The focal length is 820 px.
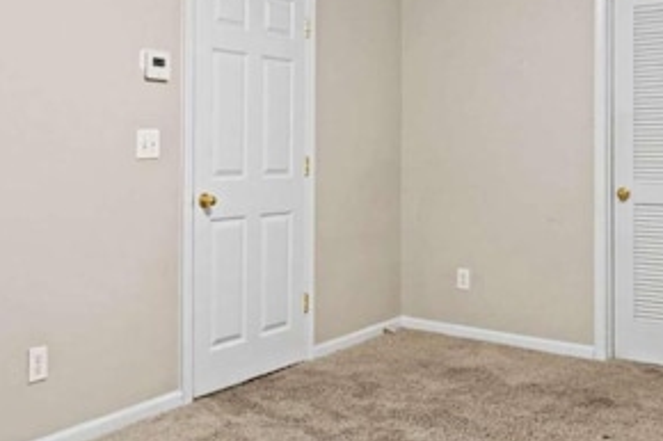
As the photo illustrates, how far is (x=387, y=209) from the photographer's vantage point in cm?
485

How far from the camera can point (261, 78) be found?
12.7 feet

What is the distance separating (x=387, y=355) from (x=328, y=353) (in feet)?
1.02

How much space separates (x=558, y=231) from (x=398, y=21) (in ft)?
5.08

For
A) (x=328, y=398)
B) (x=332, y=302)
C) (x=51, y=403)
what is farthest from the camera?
(x=332, y=302)

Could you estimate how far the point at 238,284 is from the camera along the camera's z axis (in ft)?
12.6

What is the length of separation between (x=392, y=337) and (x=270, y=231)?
1171 millimetres

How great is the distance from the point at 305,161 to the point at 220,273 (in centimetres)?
79

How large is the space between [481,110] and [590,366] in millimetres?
1476

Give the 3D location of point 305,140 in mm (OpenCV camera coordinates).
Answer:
(-134, -414, 4181)

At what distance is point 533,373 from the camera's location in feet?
13.4

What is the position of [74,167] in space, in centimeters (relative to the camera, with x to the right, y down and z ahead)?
(-96, -20, 306)

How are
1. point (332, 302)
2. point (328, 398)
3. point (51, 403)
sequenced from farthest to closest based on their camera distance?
1. point (332, 302)
2. point (328, 398)
3. point (51, 403)

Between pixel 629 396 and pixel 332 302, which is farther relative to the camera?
pixel 332 302

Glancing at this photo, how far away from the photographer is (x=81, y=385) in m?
3.18

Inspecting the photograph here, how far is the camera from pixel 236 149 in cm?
376

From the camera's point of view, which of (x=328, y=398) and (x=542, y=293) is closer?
(x=328, y=398)

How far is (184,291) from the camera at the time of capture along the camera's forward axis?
3.55 metres

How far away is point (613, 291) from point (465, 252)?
84 centimetres

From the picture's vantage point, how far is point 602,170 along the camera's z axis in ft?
13.8

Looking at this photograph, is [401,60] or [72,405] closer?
[72,405]

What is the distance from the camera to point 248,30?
3.76 metres

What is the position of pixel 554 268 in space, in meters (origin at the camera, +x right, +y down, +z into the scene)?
(1.19, 0.25, 4.43)
